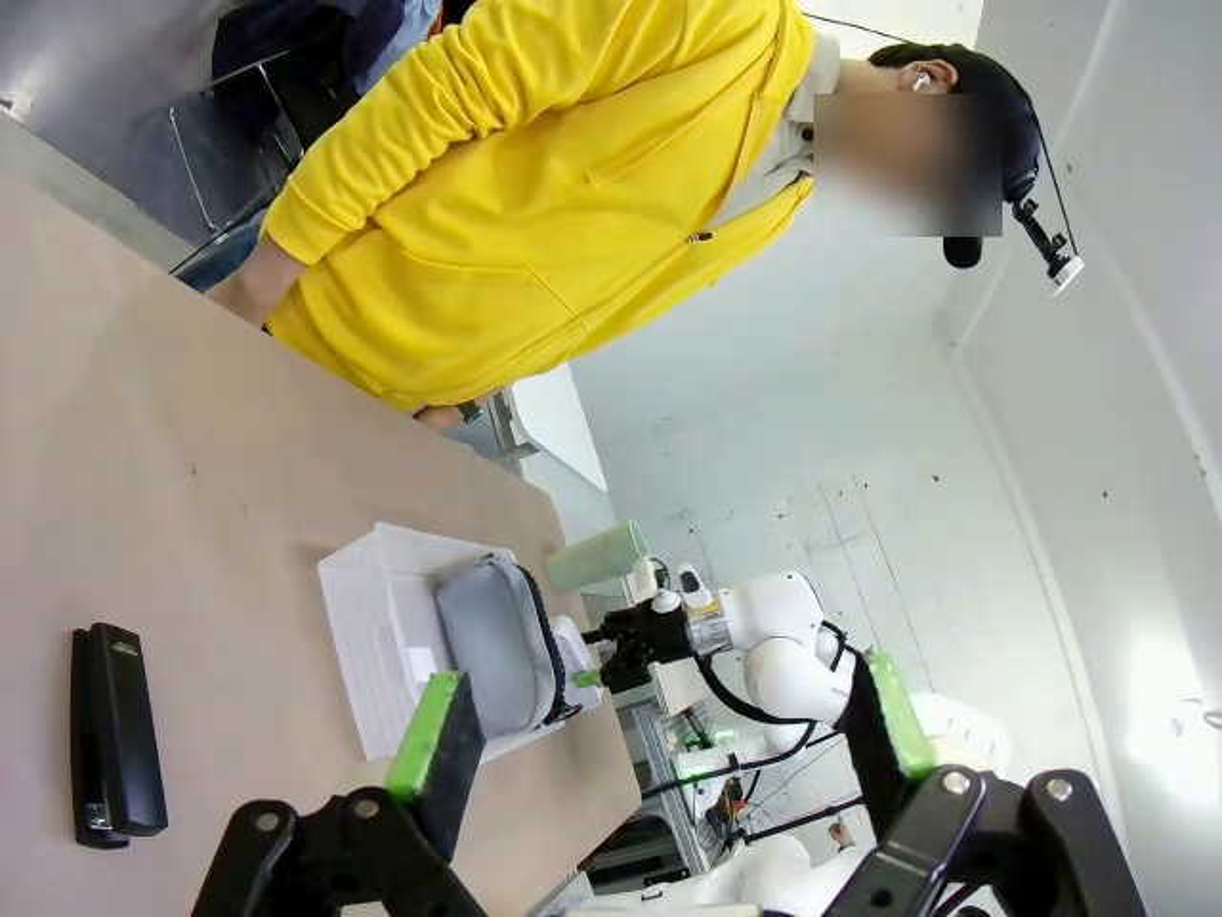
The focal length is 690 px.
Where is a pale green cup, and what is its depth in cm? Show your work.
Pixel: (598, 558)
Endpoints: (586, 539), (604, 581)
Size in pixels = sqrt((604 - 586)**2 + (581 - 539)**2) = 46 px
Physical size ~ 7.6 cm
Depth = focal length * physical size / size in pixels = 690 * 7.6 / 46 = 114.0 cm
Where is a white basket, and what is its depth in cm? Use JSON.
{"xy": [373, 631], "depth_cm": 52.5}
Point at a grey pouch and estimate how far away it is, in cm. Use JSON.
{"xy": [489, 642], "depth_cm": 70.9}
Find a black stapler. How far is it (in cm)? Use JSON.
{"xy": [115, 736], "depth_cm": 25.7}
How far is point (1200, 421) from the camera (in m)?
1.575
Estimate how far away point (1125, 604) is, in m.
2.079
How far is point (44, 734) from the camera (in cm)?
25.0
